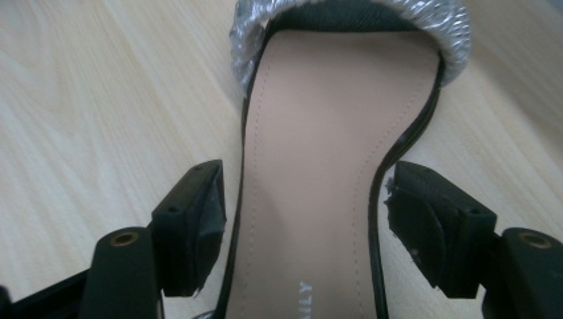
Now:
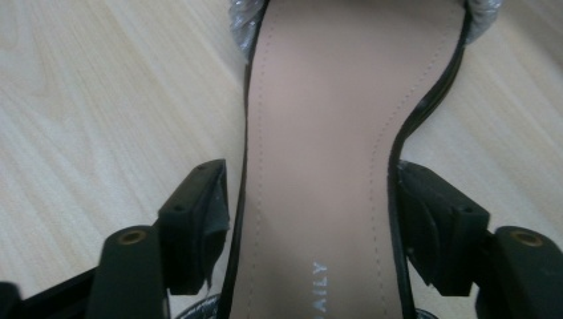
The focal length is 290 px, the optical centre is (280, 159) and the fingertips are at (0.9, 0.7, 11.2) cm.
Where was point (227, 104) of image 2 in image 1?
[225, 130]
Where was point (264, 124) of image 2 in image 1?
[260, 151]
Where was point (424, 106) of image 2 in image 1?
[403, 141]
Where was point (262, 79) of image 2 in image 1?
[259, 111]
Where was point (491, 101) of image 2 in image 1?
[465, 142]
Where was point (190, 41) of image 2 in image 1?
[195, 71]
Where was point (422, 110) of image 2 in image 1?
[402, 145]
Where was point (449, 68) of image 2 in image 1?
[426, 108]
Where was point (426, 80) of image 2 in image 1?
[406, 117]
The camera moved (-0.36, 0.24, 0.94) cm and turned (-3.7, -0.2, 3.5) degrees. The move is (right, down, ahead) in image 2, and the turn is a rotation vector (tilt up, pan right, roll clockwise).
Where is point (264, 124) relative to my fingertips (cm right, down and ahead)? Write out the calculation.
Same point in image 1: (260, 151)
Lens distortion: small
With the camera's turn undone = (260, 151) rotated by (3.7, 0.2, -3.5) degrees = (260, 133)
Parallax in y = 133 - 124 = 9 px, too small to triangulate
Depth by eye ≈ 10.0 cm
Right of the camera = (x - centre x) × depth / focal length = (264 - 280) × 10.0 / 290 = -0.6 cm
Down from the camera = (y - centre y) × depth / focal length = (124 - 159) × 10.0 / 290 = -1.2 cm
From the fingertips = (right, down, depth) - fingertips = (-0.6, -1.2, 10.0) - (0.9, 0.7, 11.2) = (-1.5, -1.9, -1.2) cm
Would closing now pinch that exact spot? no
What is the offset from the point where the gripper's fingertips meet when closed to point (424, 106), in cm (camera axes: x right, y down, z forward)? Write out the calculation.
Same point in image 1: (403, 141)
Lens distortion: small
With the camera's turn undone = (403, 141) rotated by (3.7, 0.2, -3.5) degrees = (403, 114)
Parallax in x = 403 - 424 = -21 px
Pixels from centre = 403 - 280 = 123 px
Depth = (focal length × move right - pixels from centre × move ahead) / parallax = (290 × (-0.36) - 123 × 0.94) / (-21) = (-104.4 - 115.62) / (-21) = -220.02 / (-21) = 10.5 cm
Right of the camera = (x - centre x) × depth / focal length = (424 - 280) × 10.5 / 290 = 5.2 cm
Down from the camera = (y - centre y) × depth / focal length = (106 - 159) × 10.5 / 290 = -1.9 cm
From the fingertips = (right, down, depth) - fingertips = (5.2, -1.9, 10.5) - (0.9, 0.7, 11.2) = (4.3, -2.6, -0.7) cm
Would closing now pinch that exact spot? no
